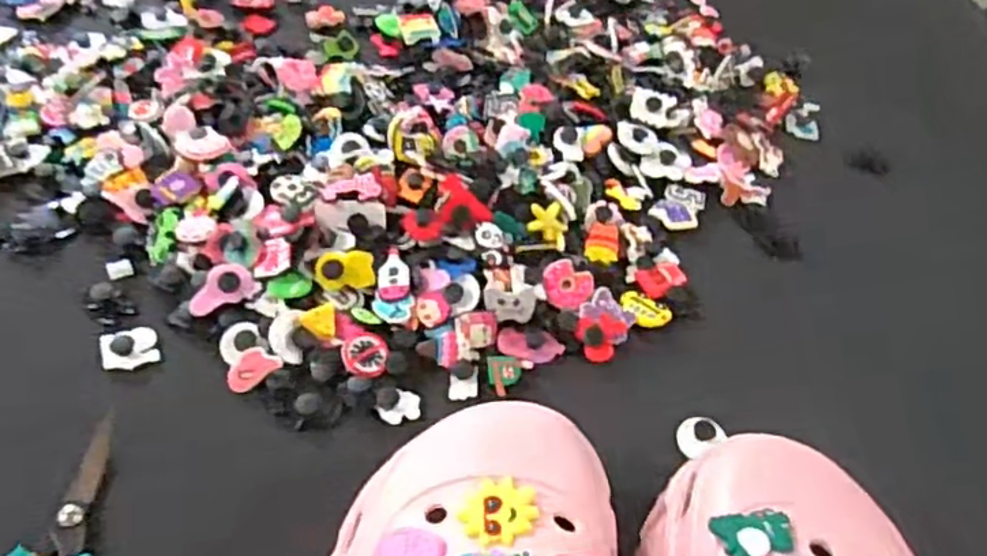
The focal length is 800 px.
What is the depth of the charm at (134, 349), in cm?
41.0
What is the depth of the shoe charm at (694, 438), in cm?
40.9
